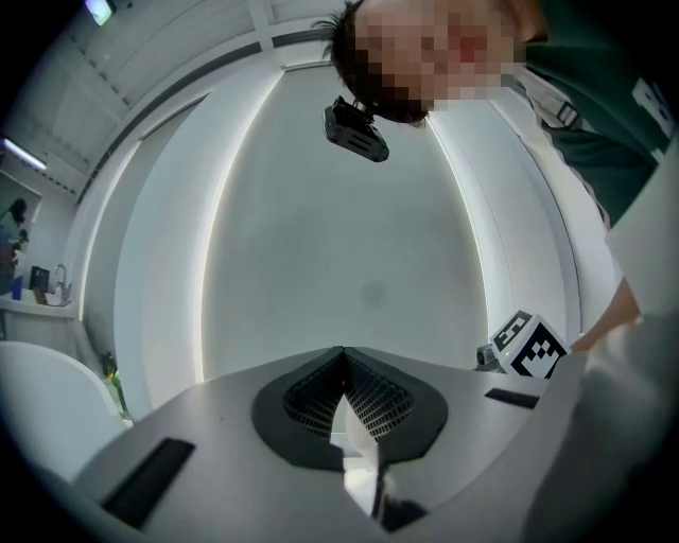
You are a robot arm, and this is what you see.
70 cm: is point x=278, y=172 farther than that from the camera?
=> no
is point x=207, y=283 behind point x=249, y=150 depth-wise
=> no
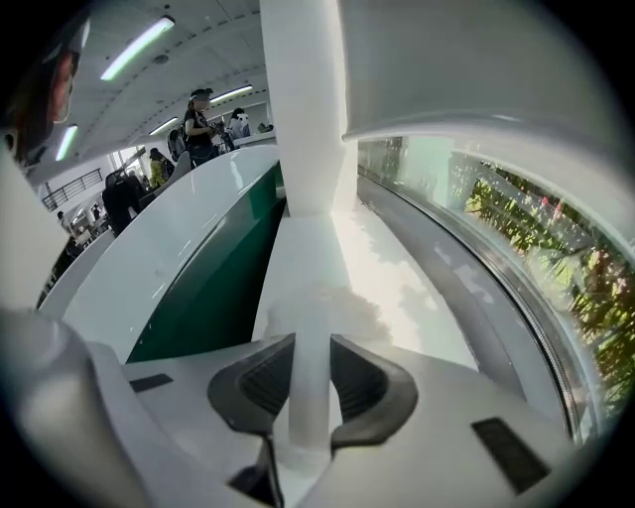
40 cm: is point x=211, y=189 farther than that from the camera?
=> yes
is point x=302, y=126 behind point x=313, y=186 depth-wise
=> no
